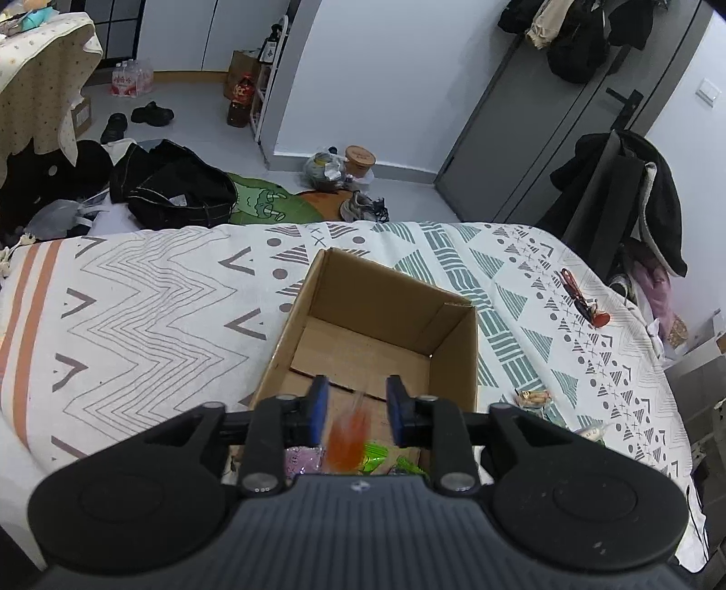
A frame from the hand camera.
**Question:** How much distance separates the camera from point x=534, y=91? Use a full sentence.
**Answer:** Seen from the camera, point x=534, y=91 lies at a depth of 1.088 m.

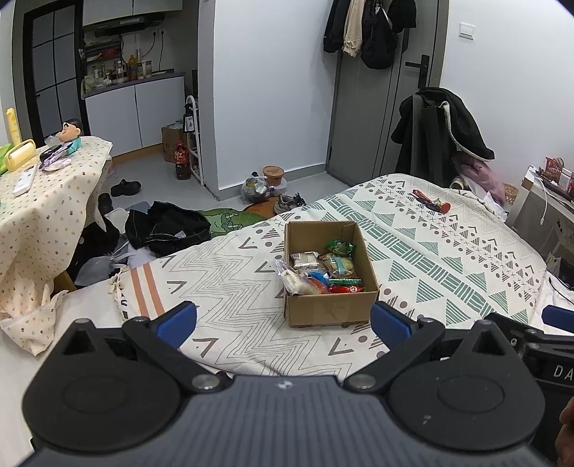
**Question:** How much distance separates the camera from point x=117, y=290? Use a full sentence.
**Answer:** Seen from the camera, point x=117, y=290 lies at a depth of 0.448 m.

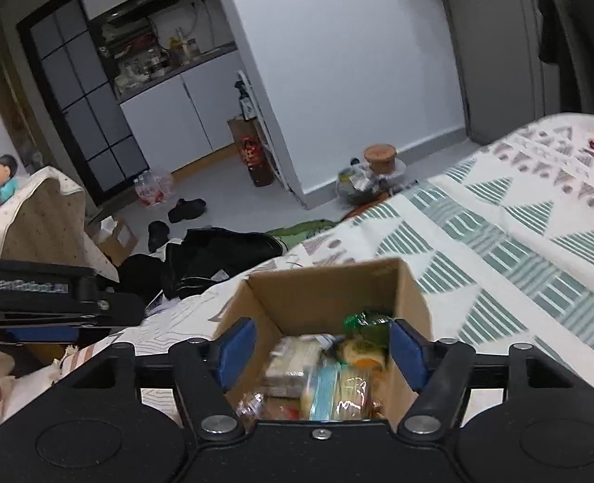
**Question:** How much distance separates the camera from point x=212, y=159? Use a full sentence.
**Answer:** Seen from the camera, point x=212, y=159 lies at a depth of 2.396 m.

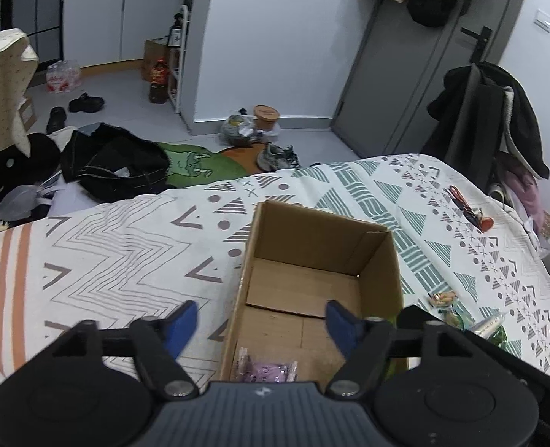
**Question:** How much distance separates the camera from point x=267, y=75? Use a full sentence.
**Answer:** Seen from the camera, point x=267, y=75 lies at a depth of 1.260 m.

